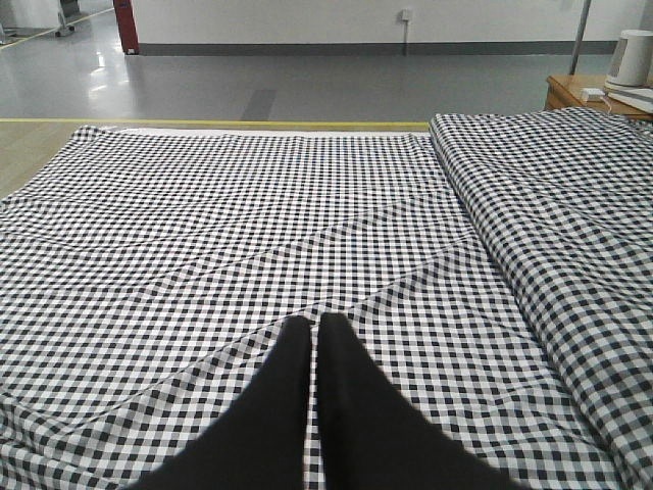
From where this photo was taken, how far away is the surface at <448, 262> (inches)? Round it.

About 35 in from the camera.

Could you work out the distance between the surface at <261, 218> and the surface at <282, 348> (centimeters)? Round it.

Close to 97 cm.

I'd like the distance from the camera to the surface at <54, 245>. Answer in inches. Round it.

Approximately 39 in.

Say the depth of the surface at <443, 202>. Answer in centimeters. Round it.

Roughly 109 cm.

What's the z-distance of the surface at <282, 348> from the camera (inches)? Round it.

Its depth is about 4 in.

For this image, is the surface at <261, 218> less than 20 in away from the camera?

No

